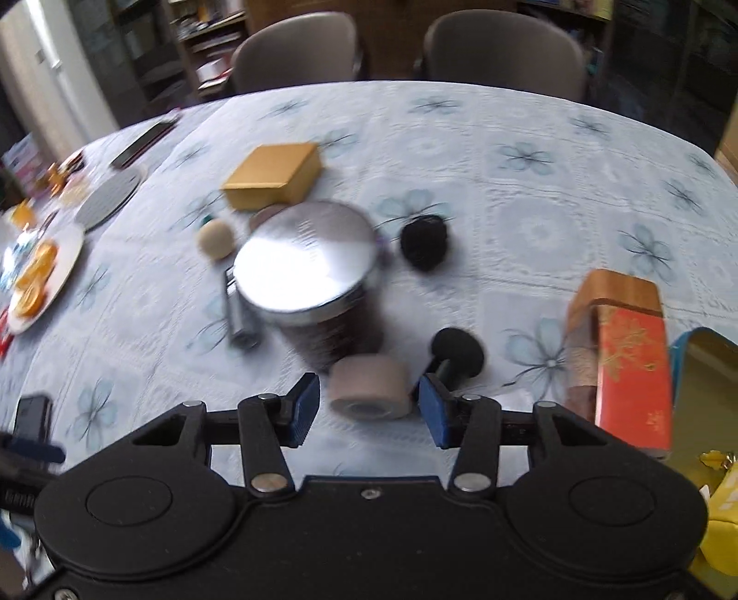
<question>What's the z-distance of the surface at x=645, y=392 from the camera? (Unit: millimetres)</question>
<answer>139</answer>
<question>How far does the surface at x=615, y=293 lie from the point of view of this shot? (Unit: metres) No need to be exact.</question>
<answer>0.18</answer>
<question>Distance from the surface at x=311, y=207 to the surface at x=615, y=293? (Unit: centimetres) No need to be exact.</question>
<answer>20</answer>
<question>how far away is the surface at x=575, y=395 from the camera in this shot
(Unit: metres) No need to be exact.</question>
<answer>0.18</answer>
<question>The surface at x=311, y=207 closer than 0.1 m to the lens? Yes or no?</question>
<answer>No</answer>
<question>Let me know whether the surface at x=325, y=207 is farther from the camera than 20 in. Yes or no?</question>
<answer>No</answer>
